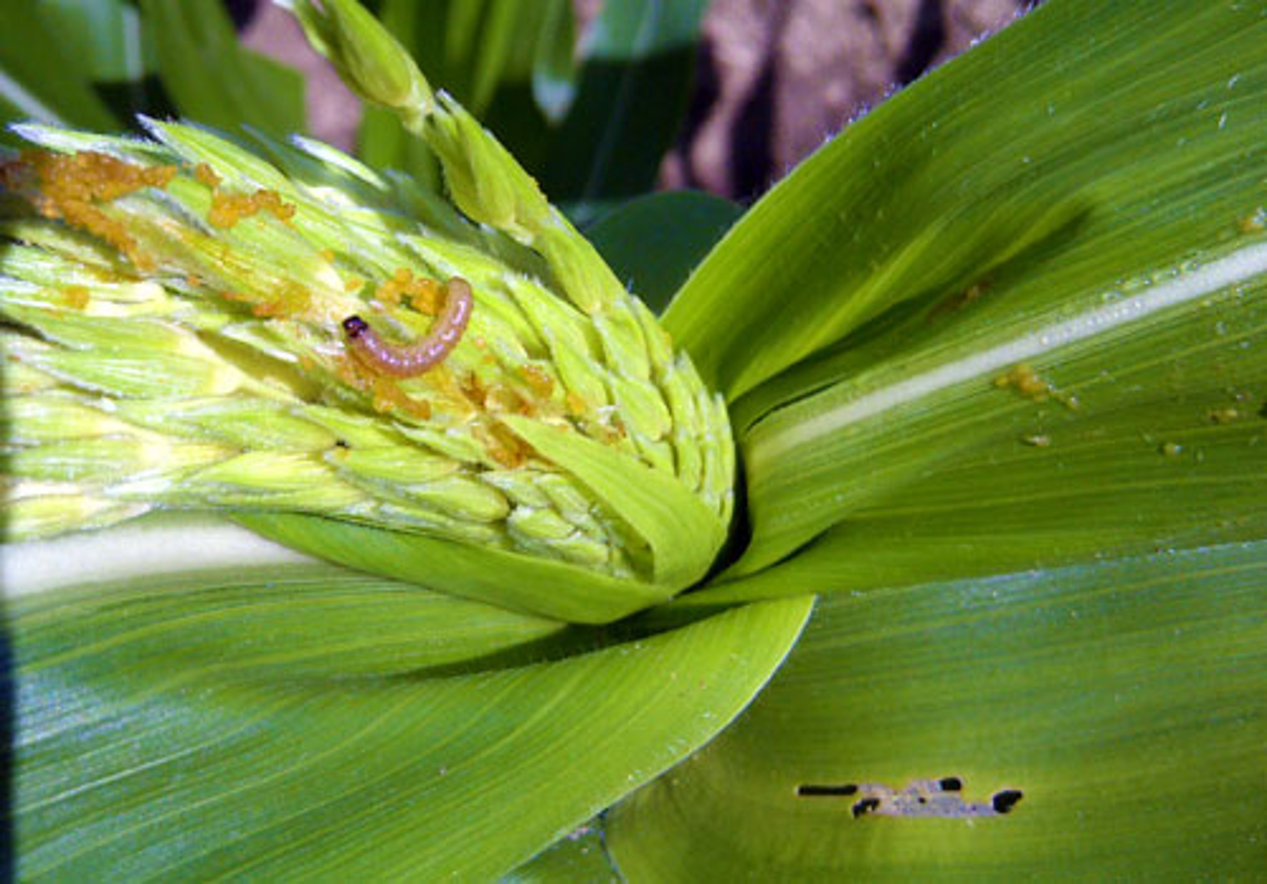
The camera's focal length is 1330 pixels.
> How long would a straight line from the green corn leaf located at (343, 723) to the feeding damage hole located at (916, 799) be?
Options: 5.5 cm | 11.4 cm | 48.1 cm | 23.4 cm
5.5 cm
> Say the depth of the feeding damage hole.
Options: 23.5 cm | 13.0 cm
13.0 cm
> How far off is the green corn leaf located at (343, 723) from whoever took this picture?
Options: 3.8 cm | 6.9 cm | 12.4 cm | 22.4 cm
12.4 cm
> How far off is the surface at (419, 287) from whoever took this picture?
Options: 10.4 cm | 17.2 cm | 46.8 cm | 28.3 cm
10.4 cm
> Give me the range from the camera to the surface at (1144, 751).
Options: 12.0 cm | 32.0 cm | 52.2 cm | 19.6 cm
12.0 cm
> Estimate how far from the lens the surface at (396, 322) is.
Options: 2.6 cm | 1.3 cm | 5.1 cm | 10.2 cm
10.2 cm
